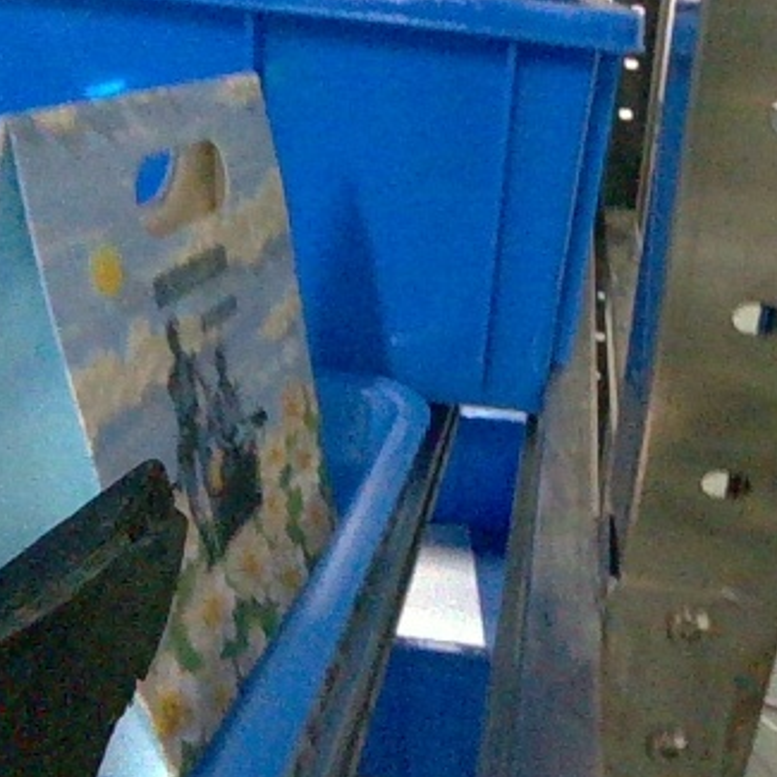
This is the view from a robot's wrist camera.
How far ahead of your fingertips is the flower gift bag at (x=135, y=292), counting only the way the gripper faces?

Approximately 4.2 inches.

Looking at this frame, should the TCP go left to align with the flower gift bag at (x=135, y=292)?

Yes.

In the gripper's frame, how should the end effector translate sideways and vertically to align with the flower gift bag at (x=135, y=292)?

Left 3.6 inches / down 1.6 inches.

